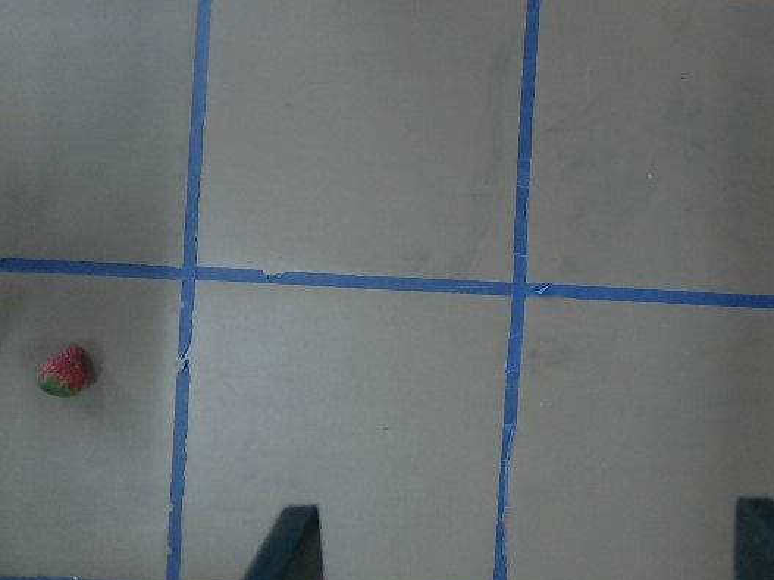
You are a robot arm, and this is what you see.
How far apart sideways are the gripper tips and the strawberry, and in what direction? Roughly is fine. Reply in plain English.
The lateral shift required before the jaws line up with the strawberry is 30 cm left.
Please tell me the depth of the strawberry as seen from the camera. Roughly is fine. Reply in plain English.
Relative to the camera, the strawberry sits at a depth of 47 cm.
